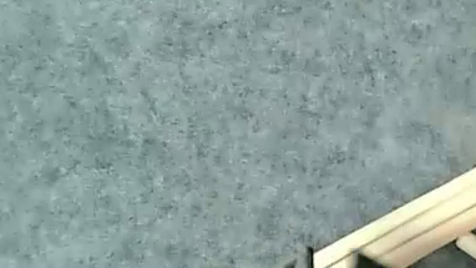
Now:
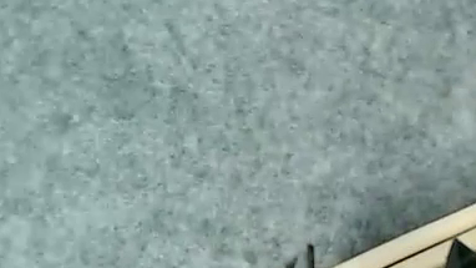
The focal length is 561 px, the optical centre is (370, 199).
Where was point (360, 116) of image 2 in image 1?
[300, 148]
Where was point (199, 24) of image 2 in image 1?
[168, 89]
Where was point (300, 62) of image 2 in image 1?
[250, 111]
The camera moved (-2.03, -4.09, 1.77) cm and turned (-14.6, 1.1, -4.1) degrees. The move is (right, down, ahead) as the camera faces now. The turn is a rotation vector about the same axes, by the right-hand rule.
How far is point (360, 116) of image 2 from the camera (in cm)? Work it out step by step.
Match in image 1: (300, 148)
Lens distortion: small
With the camera's turn undone = (300, 148) rotated by (14.6, -1.1, 4.1) degrees = (294, -9)
Disparity in y = -9 − 116 = -125 px
Pixels from centre = -9 − 199 = -208 px
Depth = (focal length × move down − pixels from centre × move ahead) ÷ disparity = (561 × (-4.09) − (-208) × 1.77) ÷ (-125) = (-2294.49 − (-368.16)) ÷ (-125) = -1926.33 ÷ (-125) = 15.4 cm
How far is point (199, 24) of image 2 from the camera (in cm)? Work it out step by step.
Match in image 1: (168, 89)
Lens distortion: small
With the camera's turn undone = (168, 89) rotated by (14.6, -1.1, 4.1) degrees = (151, -89)
Disparity in y = -89 − 24 = -113 px
Pixels from centre = -89 − 199 = -288 px
Depth = (focal length × move down − pixels from centre × move ahead) ÷ disparity = (561 × (-4.09) − (-288) × 1.77) ÷ (-113) = (-2294.49 − (-509.76)) ÷ (-113) = -1784.73 ÷ (-113) = 15.8 cm
